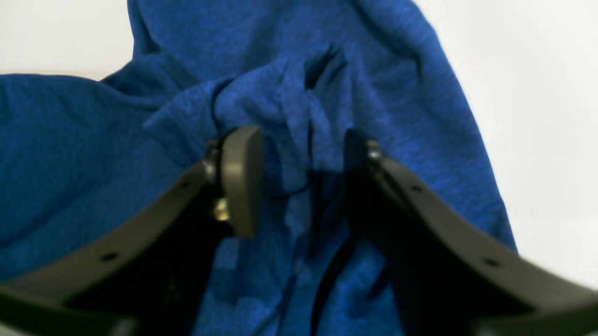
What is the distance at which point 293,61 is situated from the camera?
122 millimetres

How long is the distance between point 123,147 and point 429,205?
0.535 feet

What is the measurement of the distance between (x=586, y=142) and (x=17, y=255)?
34.4cm

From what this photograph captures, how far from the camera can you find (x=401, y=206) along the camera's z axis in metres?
0.07

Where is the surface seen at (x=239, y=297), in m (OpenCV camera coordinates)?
(-0.031, 0.068, 0.134)

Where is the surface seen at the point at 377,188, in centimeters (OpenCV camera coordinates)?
(2.6, 0.7, 8.7)

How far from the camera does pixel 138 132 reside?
148mm

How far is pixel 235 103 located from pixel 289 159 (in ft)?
0.12

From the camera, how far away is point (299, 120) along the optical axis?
0.12m

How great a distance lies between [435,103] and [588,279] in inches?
4.82

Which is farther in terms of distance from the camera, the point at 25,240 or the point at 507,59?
the point at 25,240

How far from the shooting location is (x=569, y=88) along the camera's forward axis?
4.90 inches

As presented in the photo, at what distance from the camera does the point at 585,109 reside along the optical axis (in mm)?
124

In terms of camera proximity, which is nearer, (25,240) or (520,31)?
(520,31)

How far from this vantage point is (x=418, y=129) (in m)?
0.12

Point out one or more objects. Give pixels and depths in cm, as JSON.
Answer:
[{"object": "t-shirt", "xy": [94, 164], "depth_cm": 15.4}]

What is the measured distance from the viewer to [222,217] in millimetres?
91
